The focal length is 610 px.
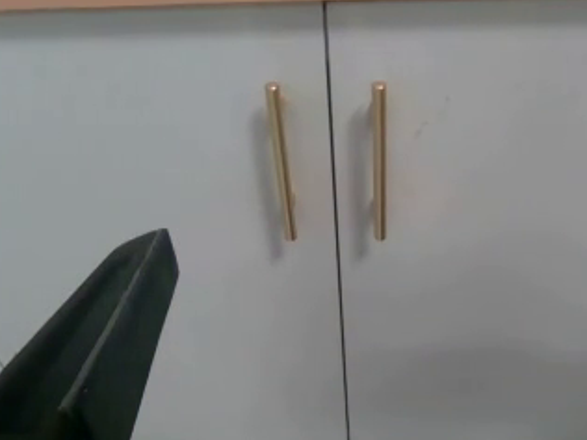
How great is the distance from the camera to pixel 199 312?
23.94 inches

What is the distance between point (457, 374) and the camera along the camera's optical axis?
642 mm

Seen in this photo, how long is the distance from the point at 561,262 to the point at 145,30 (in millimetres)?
400

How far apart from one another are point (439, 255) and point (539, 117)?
0.497 ft

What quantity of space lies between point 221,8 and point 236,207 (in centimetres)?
16.5

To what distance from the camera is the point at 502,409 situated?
67.5 centimetres

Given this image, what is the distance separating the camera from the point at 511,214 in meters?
0.512

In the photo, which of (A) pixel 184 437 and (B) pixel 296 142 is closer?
(B) pixel 296 142

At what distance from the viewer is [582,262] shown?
1.765 feet

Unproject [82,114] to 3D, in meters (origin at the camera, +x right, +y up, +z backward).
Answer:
(-0.159, 0.079, -0.487)

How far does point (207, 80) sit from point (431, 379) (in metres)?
0.398

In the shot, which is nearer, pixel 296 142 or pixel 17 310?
pixel 296 142

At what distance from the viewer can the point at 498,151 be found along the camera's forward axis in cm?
47.6

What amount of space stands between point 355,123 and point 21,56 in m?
0.245

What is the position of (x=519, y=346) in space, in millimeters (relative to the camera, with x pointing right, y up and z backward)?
(238, -133, -611)

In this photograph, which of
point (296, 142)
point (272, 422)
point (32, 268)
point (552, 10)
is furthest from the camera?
point (272, 422)

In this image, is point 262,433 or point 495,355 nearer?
point 495,355

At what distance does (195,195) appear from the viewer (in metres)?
0.524

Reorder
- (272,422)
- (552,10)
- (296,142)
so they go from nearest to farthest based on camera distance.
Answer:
(552,10) → (296,142) → (272,422)

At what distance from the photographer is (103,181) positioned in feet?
1.714

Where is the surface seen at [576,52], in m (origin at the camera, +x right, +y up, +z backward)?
(0.202, 0.120, -0.425)

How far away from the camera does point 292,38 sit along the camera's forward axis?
43.6 centimetres

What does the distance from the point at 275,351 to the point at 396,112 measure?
0.296 metres
